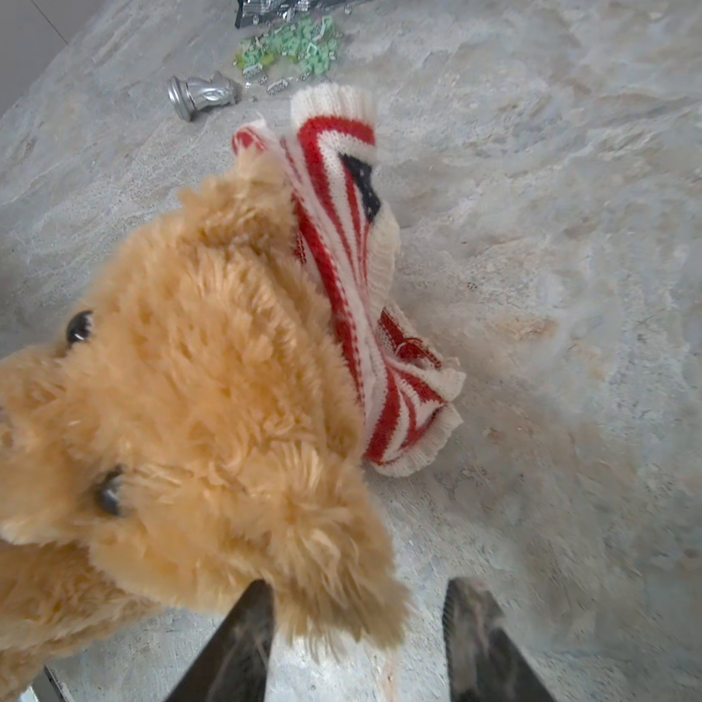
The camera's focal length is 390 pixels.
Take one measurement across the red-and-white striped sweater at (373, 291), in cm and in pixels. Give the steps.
Real size ≈ 15.8 cm
Edges: (292, 101), (440, 448)
Apparent size = √((440 - 292)² + (448 - 101)²) = 377 px
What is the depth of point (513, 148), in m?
0.25
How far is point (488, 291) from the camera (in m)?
0.23
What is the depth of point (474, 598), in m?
0.11
